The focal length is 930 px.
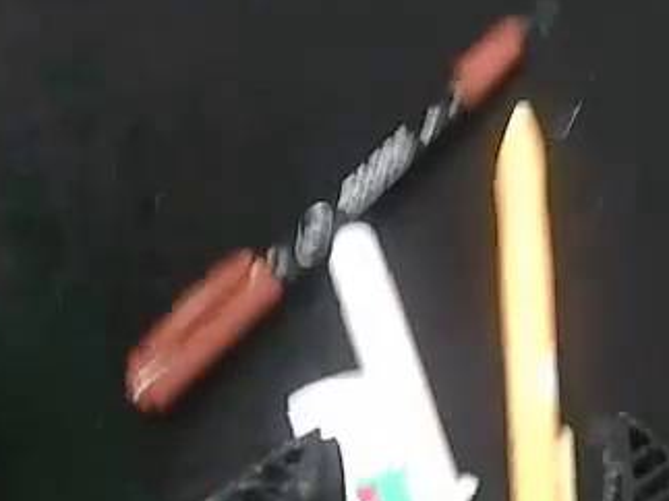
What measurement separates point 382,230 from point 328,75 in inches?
1.78

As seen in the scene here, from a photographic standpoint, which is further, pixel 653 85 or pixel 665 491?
pixel 653 85

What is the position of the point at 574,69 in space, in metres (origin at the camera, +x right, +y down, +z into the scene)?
(0.066, -0.050, 0.259)

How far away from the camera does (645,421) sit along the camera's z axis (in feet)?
0.720

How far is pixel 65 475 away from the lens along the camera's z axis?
206 millimetres

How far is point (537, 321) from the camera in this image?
0.224m

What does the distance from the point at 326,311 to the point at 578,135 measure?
0.281 ft

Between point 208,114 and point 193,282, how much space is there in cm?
4.5

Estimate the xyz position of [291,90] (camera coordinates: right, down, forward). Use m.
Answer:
(-0.011, -0.041, 0.248)

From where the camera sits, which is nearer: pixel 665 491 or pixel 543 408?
pixel 665 491

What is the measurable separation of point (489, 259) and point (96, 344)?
9.5 centimetres

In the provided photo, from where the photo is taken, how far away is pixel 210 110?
9.61 inches

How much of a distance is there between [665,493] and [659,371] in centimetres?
12.5

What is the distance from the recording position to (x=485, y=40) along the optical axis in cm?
26.0

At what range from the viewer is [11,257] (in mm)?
225

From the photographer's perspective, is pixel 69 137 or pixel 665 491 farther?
pixel 69 137

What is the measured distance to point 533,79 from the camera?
0.256 meters

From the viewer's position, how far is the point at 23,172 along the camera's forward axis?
0.233 metres

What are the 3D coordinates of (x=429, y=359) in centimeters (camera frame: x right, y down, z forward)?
(2.3, 2.6, 22.2)

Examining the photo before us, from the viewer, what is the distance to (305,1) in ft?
0.854

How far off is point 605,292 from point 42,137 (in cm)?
14.2
